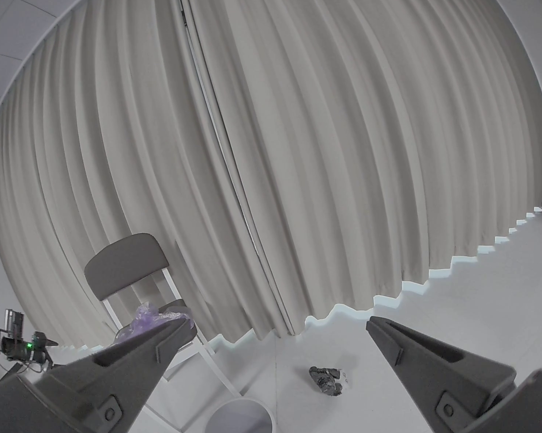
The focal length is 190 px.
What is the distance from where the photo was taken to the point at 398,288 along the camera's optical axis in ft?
2.801

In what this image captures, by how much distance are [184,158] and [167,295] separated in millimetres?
733

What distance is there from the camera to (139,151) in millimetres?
858

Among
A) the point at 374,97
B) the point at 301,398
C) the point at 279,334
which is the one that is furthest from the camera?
the point at 279,334

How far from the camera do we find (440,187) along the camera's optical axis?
2.549 ft

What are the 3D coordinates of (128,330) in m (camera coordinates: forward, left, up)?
(0.587, 0.592, -0.461)

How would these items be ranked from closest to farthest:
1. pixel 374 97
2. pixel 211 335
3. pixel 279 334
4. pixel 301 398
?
1. pixel 301 398
2. pixel 374 97
3. pixel 279 334
4. pixel 211 335

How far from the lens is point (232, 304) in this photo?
999 millimetres

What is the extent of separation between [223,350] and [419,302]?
114.8 cm

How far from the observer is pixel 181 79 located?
0.776 meters

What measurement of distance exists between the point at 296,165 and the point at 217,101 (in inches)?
17.29

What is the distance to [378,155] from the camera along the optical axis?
0.738 metres

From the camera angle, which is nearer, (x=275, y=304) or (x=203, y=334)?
(x=275, y=304)

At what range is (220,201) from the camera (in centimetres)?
88.7

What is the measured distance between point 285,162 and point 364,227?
465 mm

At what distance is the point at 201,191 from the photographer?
809 millimetres

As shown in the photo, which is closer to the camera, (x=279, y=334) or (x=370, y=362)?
(x=370, y=362)

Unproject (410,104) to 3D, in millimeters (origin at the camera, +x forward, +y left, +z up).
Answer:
(716, -677, 559)

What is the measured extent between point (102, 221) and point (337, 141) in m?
1.252

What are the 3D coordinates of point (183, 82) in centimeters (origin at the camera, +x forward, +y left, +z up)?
(78.5, 43.4, 67.2)

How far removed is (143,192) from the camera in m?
0.897

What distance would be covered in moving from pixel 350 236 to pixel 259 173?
498mm
